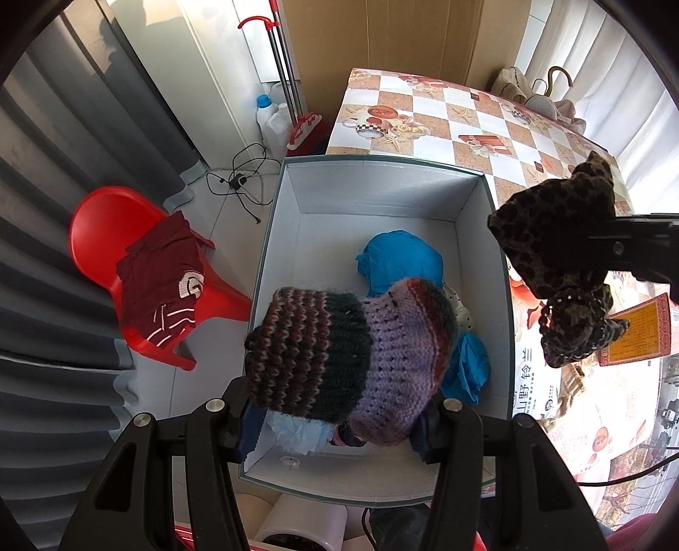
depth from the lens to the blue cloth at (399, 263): 21.8 cm
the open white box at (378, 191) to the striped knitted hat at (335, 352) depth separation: 19.1 cm
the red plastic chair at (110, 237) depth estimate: 53.7 cm
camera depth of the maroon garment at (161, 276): 57.9 cm
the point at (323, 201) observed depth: 29.0 cm
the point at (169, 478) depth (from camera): 5.4 cm
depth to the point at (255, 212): 98.2 cm
